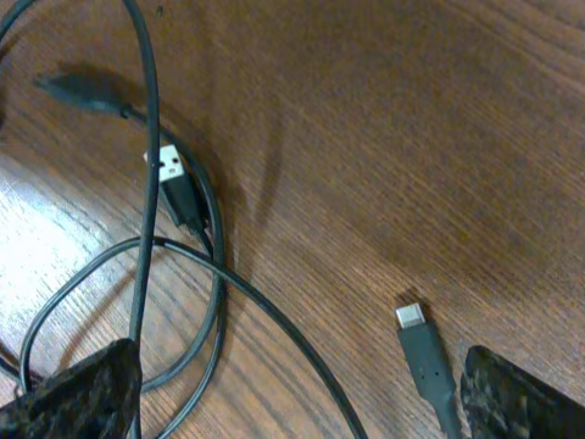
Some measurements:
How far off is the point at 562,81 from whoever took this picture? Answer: 12.8 centimetres
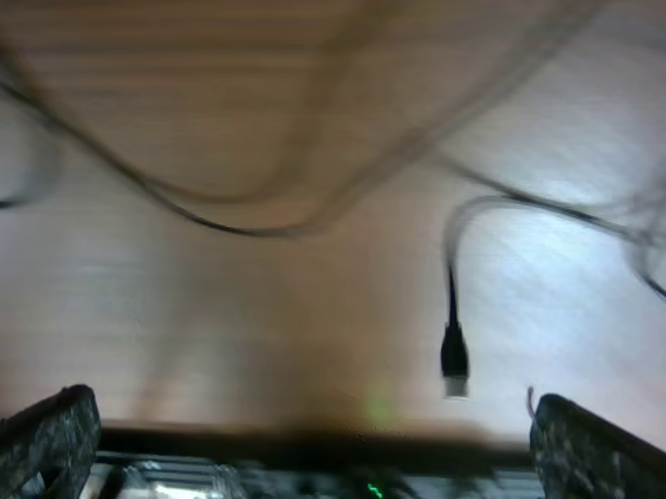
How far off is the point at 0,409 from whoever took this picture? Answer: 40.9 centimetres
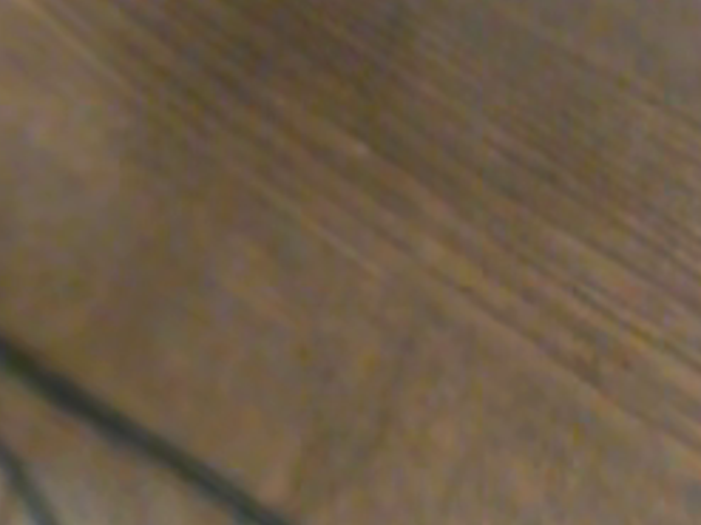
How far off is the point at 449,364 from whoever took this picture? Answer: 21.1 centimetres
